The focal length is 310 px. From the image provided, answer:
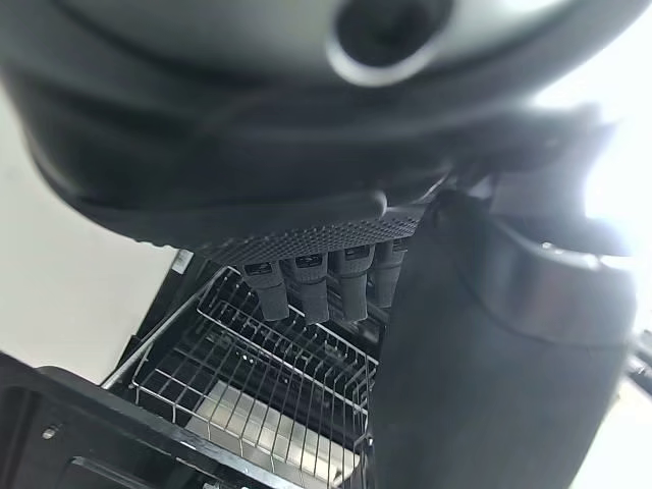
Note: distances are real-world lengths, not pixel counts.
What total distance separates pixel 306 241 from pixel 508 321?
5.7 cm

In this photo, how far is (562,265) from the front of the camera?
0.191 ft

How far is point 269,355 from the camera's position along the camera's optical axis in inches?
21.91

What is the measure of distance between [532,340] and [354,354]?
0.582m

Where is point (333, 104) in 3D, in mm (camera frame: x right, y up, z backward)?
(-1, 25, -51)

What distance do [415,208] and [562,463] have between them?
0.213 ft

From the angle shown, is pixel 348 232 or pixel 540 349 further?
pixel 348 232

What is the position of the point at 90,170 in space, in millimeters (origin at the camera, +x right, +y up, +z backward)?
(-49, 17, -61)

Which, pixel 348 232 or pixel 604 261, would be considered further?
pixel 348 232

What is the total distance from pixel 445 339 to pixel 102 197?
81 mm

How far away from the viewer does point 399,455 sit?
0.270 ft

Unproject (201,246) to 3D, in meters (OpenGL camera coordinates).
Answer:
(-0.034, 0.002, -0.075)

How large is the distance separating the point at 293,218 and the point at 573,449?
0.078 meters

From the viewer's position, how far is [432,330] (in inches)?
2.87

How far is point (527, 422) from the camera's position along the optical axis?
67mm

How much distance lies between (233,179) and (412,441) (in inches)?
3.02

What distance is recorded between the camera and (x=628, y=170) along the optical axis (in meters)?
0.061

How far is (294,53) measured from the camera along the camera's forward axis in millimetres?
46

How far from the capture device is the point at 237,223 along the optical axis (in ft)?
0.232

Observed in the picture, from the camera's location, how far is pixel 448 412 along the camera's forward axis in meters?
0.073
